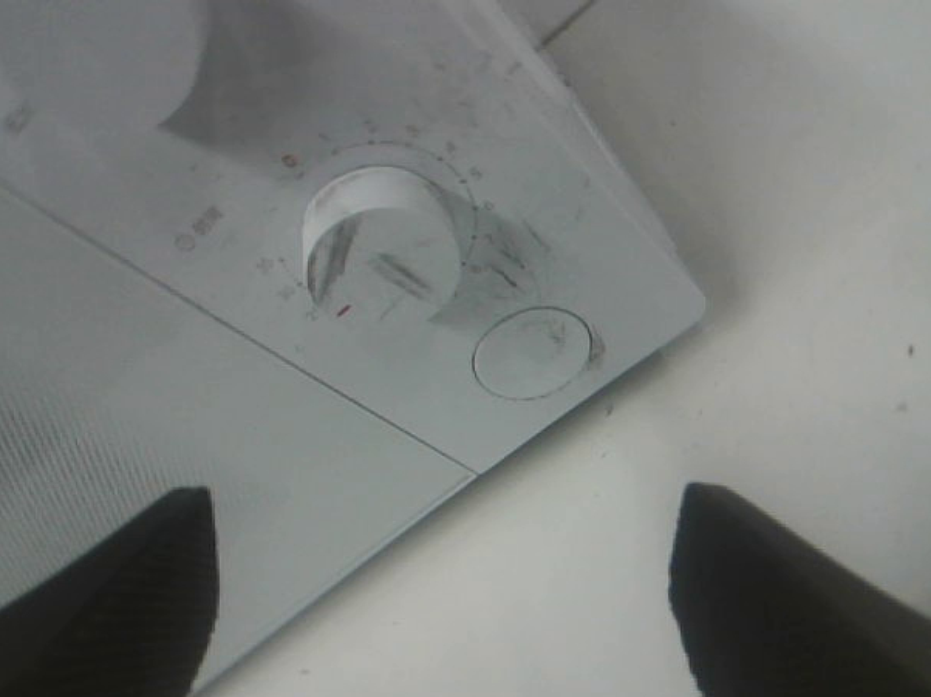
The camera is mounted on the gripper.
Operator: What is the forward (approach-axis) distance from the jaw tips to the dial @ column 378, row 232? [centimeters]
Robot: Roughly 6.7 cm.
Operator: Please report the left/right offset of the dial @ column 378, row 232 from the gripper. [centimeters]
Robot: About 1.3 cm to the left.
